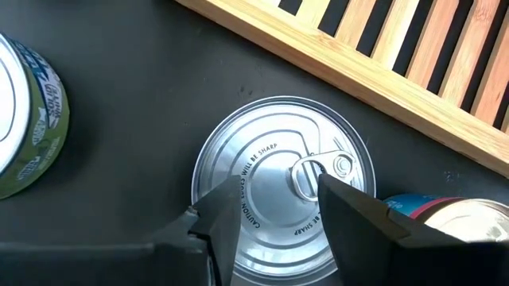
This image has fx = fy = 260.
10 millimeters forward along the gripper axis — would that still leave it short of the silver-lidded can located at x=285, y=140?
yes

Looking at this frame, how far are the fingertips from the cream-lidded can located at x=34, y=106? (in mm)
108 millimeters

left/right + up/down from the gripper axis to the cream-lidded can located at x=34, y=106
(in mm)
left 102 millimeters / up 32 millimeters

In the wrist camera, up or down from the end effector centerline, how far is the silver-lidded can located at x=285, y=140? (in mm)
up 12 millimeters

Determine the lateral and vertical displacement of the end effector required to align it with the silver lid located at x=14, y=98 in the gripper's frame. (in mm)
left 108 millimeters / up 36 millimeters

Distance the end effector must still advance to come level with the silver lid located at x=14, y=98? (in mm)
8 millimeters

